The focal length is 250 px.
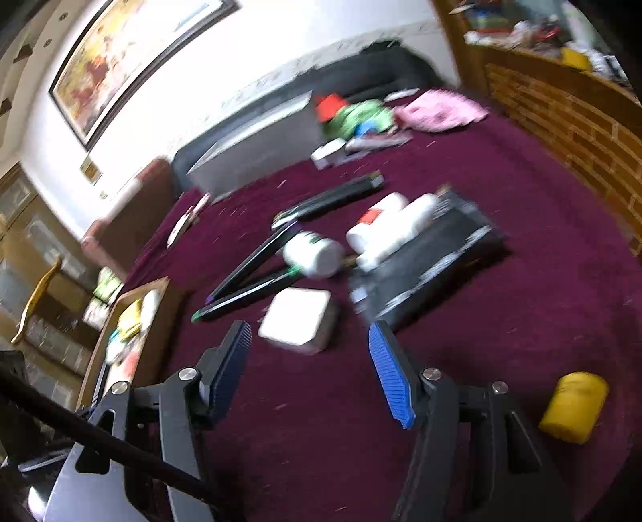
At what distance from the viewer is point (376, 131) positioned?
0.372 meters

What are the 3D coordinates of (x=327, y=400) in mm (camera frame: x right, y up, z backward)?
(14, -97, -159)

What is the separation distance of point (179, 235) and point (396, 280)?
0.483 m

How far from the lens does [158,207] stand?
1.472 meters

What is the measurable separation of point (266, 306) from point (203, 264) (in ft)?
0.580

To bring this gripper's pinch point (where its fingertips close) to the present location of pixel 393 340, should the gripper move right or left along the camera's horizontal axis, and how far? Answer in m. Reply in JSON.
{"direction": "right", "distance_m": 0.034}

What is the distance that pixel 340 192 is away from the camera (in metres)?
0.295

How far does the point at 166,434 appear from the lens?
46mm

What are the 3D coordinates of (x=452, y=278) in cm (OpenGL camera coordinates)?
(11.4, -1.1, -17.3)

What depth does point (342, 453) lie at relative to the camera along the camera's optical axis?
128mm

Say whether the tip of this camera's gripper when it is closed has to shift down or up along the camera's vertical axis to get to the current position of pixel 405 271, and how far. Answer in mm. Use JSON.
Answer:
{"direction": "up", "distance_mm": 32}

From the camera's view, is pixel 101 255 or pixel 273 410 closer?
pixel 273 410

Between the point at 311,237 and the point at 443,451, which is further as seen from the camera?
the point at 311,237

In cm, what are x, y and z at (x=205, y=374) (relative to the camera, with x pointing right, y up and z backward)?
(-3.5, -3.7, -7.4)

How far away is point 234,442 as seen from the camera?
161mm

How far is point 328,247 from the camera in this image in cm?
21.4

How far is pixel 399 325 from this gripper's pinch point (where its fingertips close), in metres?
0.075

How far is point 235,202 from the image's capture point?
462mm

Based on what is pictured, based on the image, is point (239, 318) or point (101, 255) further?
point (101, 255)

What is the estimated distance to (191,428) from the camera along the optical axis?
0.164 feet

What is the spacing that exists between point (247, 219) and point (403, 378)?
363 millimetres

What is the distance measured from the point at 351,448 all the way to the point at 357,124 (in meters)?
0.485

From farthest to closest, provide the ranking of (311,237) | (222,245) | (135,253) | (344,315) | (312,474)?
(135,253) → (222,245) → (311,237) → (344,315) → (312,474)

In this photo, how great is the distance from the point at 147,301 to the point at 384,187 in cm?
36.7

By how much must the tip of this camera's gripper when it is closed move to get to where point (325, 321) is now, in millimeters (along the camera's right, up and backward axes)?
(12, -7, -59)

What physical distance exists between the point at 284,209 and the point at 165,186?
5.366 ft

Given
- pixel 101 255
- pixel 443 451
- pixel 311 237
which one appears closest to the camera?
pixel 443 451
